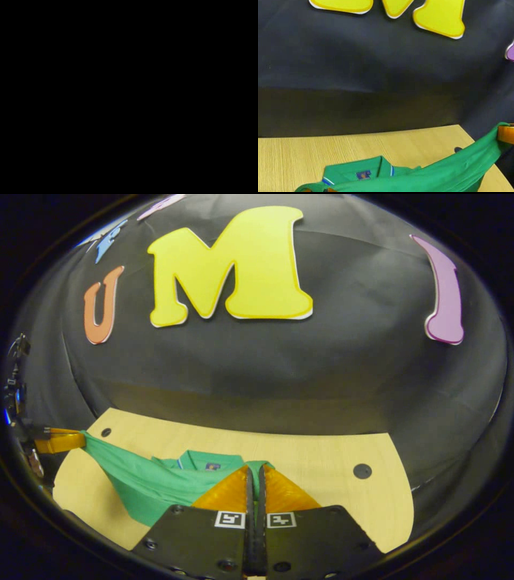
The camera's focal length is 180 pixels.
Am I right that pixel (366, 6) is closer to the camera than pixel (271, 46), or not? no
Which object, pixel (317, 133) or pixel (302, 172), has more distance to the camera? pixel (317, 133)
Can you measure pixel (356, 54) to the collar at (358, 173)? Use centimetres. A rough figure will do. Say it as you would aloud. twenty-eight centimetres
please estimate depth for the collar at (358, 173)
Use centimetres. A rough figure will do. Say it as you would aloud. thirty-seven centimetres
So how far away from us is pixel (343, 56) in this picture? Use centimetres. A rough figure will do. Say it as you would aloud. twenty-nine centimetres
Length of the straight line joining pixel (343, 56) and pixel (317, 133)? Use centimetres. A rough figure will do. Say it as you would aloud. twenty-two centimetres
